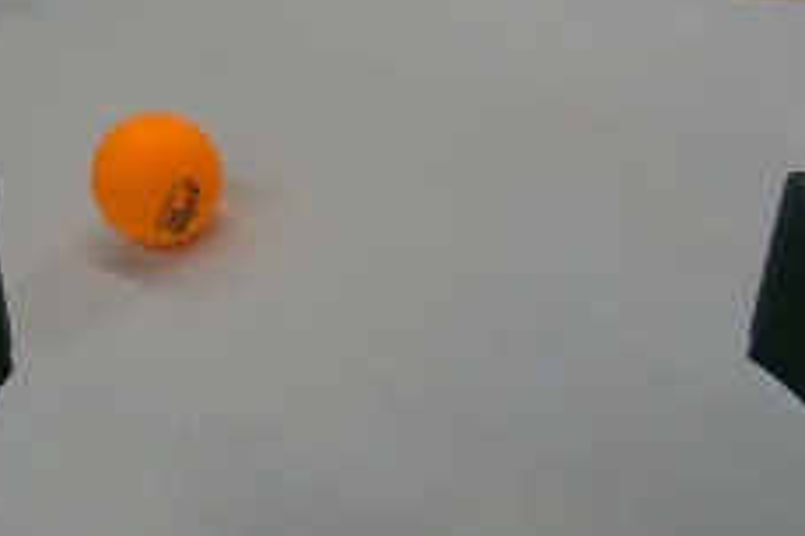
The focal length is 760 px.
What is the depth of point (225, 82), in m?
0.337
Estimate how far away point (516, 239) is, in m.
0.227
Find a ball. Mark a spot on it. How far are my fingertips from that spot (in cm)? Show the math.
Where the fingertips would meet: at (384, 261), depth ≈ 11.2 cm
Ball: at (159, 176), depth ≈ 21.8 cm
Forward = object depth - fingertip depth = 21.8 - 11.2 = 10.6 cm
Right of the fingertips ≈ -5.6 cm
Down from the fingertips ≈ -1.8 cm
Straight-line distance = √(forward² + right² + down²) = √(10.6² + (-5.6)² + (-1.8)²) = 12.1 cm
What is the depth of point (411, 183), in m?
0.257
